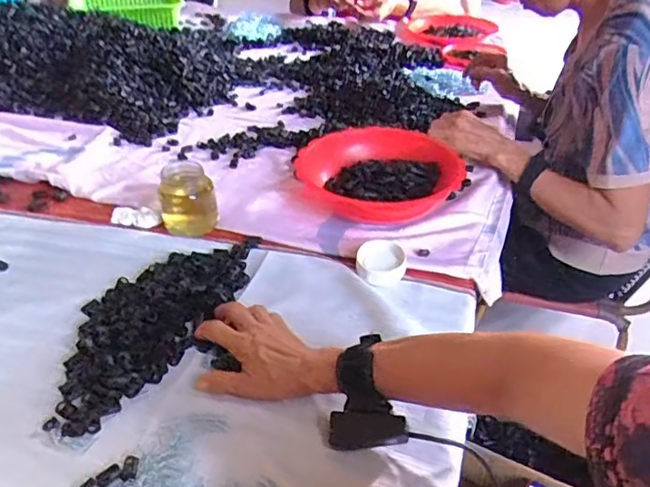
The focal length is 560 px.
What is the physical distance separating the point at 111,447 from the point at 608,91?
2.636ft

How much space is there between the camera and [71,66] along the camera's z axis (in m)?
1.121

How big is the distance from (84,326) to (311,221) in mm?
315

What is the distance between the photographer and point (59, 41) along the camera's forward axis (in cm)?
116.0

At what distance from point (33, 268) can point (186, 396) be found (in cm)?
30.4

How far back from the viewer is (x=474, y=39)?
140.6 centimetres

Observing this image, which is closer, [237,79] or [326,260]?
[326,260]

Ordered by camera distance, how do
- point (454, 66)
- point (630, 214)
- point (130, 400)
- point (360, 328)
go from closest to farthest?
point (130, 400), point (360, 328), point (630, 214), point (454, 66)

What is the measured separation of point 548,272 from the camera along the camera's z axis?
0.934 meters

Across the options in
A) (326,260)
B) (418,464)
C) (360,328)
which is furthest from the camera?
(326,260)

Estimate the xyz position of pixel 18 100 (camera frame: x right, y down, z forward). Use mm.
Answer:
(-585, -274, 1104)

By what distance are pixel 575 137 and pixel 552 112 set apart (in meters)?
0.284

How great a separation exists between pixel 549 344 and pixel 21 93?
109.6cm

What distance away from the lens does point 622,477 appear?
0.942 feet

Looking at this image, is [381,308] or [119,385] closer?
[119,385]

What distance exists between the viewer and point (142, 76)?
111.1 cm

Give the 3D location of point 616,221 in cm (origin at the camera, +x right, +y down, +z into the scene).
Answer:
(44.7, -3.4, 82.5)

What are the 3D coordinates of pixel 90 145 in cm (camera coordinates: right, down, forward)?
(-40.3, -16.9, 98.4)

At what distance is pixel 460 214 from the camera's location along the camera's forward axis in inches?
32.28

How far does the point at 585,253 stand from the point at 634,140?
0.728ft

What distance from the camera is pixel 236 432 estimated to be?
520 mm

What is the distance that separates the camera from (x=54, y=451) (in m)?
0.509

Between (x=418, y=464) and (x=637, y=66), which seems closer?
(x=418, y=464)
